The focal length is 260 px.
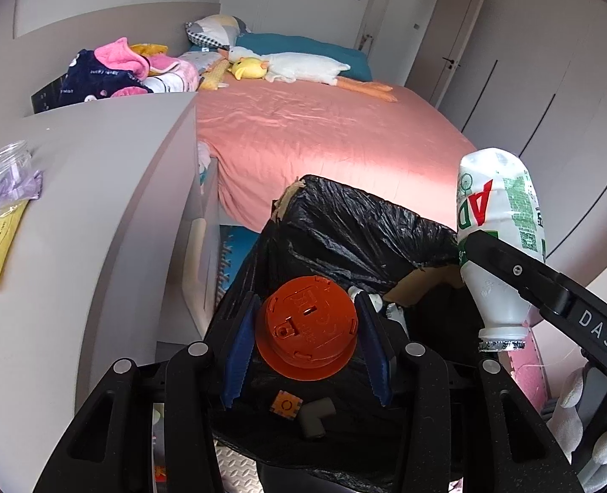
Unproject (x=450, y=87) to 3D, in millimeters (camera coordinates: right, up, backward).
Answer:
(1538, 1661, -2050)

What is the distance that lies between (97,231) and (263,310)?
0.179 meters

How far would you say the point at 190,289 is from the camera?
20.63 inches

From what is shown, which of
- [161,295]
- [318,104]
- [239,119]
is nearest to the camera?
[161,295]

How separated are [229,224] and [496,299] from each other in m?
1.004

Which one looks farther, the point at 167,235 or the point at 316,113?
the point at 316,113

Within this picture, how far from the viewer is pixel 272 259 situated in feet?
1.228

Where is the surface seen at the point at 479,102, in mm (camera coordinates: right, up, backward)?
(1625, 1327, -1749)

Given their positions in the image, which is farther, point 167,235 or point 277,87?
point 277,87

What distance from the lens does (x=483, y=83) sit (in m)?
1.637

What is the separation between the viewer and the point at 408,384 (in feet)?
0.215

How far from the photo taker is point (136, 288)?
23.2 centimetres

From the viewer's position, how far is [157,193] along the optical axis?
0.281 m

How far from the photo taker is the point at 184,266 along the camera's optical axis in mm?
526

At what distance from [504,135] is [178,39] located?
252.4 cm

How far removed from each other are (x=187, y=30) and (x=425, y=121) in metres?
1.676

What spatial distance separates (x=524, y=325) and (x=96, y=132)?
49.5 cm

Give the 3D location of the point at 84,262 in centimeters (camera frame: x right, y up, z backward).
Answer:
(-17.5, -1.4, -15.5)

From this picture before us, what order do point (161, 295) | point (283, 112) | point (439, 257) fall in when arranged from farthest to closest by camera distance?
point (283, 112)
point (439, 257)
point (161, 295)

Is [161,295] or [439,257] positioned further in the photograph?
[439,257]

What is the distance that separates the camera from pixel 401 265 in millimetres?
456

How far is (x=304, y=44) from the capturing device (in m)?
1.441

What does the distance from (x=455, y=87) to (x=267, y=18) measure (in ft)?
6.890
